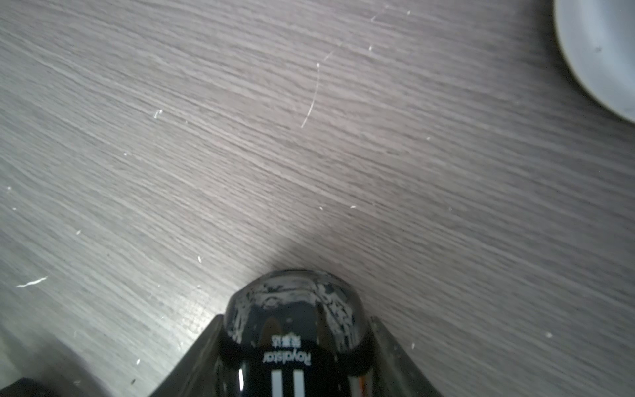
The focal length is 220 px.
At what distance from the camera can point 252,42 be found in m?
0.111

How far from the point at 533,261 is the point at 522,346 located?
0.031 meters

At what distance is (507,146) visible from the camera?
0.293 ft

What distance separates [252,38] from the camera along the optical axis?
4.37 inches

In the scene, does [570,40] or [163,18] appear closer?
[570,40]

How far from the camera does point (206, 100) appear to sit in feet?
0.376

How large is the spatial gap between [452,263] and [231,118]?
0.387 ft

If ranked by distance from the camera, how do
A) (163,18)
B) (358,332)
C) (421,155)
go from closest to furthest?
(358,332) < (421,155) < (163,18)

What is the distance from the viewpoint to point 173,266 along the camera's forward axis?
11.5 cm

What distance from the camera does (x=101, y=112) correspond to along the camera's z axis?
12.7 cm

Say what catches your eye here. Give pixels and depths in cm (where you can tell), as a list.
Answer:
- pale dish (601, 52)
- held shaver (295, 339)
- table (309, 154): 10.4 cm

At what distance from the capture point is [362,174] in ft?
0.325

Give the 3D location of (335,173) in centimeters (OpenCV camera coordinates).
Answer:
(1.3, -1.1, 10.1)

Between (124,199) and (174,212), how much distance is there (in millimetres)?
33

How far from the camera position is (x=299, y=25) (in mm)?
107

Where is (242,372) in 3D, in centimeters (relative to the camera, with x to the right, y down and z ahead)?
(-1.9, 4.7, 6.5)

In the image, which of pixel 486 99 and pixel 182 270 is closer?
pixel 486 99

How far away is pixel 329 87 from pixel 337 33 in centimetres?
2.4
